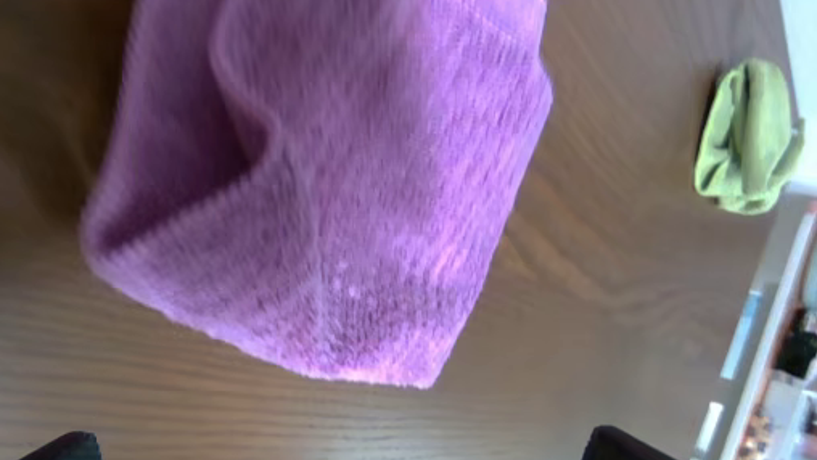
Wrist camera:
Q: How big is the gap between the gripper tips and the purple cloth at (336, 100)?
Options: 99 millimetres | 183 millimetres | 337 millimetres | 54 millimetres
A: 99 millimetres
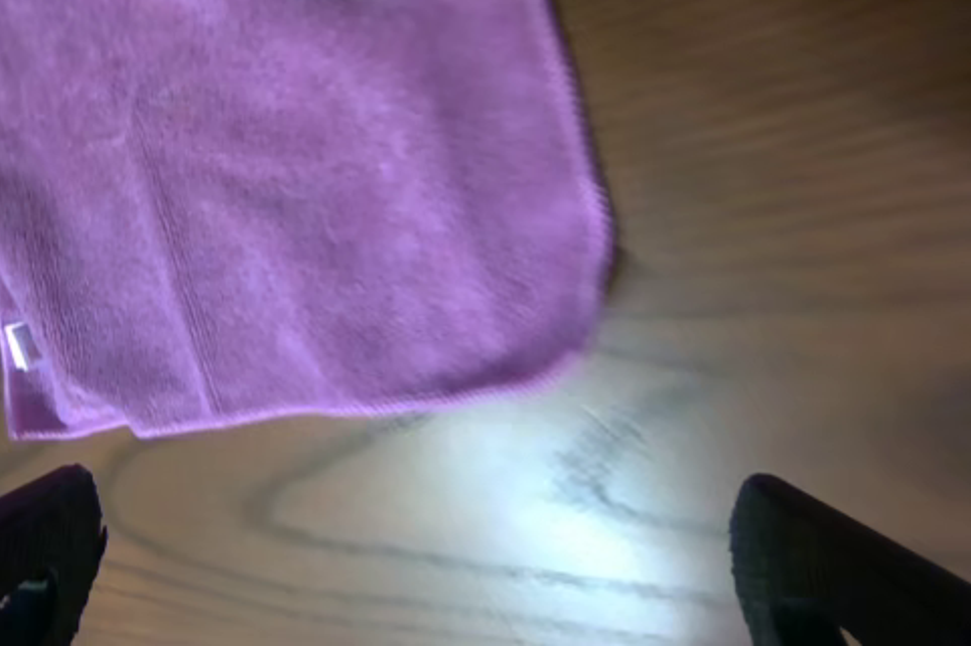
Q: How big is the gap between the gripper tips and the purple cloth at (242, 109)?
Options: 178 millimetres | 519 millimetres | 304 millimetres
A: 178 millimetres
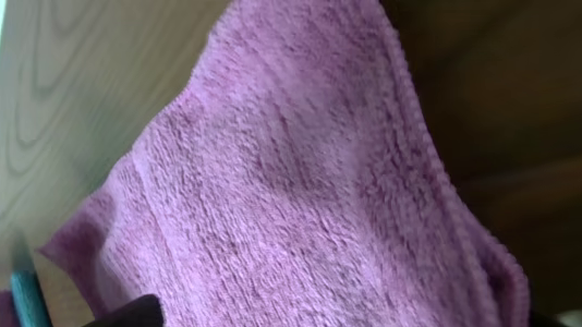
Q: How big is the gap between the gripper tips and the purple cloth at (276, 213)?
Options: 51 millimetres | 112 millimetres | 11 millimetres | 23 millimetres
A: 51 millimetres
